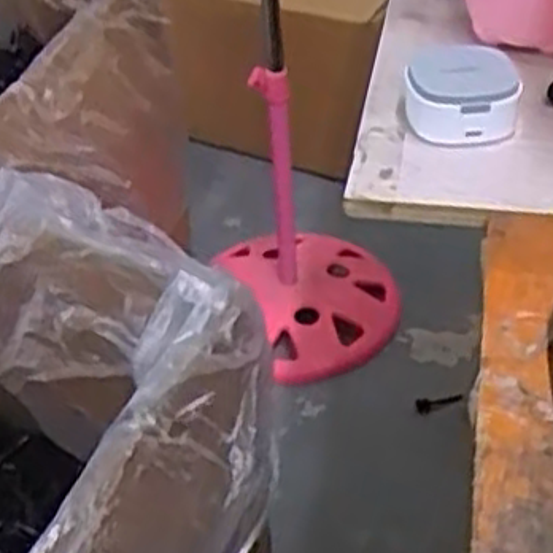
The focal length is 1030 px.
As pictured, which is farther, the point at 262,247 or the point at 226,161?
the point at 226,161

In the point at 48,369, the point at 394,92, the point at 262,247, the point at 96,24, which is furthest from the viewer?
the point at 262,247

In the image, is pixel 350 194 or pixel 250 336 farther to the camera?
pixel 250 336

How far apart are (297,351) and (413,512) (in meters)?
0.280

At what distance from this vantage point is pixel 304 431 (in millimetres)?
1321

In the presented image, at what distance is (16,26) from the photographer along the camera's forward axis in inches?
57.17

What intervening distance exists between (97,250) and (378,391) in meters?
0.615

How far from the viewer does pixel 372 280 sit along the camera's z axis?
57.77 inches

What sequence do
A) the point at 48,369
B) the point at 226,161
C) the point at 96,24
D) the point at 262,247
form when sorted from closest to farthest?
1. the point at 48,369
2. the point at 96,24
3. the point at 262,247
4. the point at 226,161

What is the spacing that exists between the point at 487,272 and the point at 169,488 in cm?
32.9

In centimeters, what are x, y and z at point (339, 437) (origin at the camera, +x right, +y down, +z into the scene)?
(7.8, 20.0, 131.5)

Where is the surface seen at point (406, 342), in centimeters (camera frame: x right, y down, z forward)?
(17.3, 8.7, 139.0)

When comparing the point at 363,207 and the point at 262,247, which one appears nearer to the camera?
the point at 363,207

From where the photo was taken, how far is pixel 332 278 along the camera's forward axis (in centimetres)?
146.1

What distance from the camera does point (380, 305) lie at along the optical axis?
142.8cm

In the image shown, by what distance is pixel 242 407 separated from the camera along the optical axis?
0.759m

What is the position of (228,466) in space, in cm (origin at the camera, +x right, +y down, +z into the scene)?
(-3.5, 13.4, 74.9)

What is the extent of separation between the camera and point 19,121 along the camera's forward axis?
43.84 inches

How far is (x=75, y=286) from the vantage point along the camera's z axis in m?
0.843

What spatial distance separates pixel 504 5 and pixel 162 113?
84.2 centimetres

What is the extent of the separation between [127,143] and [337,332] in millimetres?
386

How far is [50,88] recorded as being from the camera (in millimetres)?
1157

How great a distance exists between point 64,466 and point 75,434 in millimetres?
195
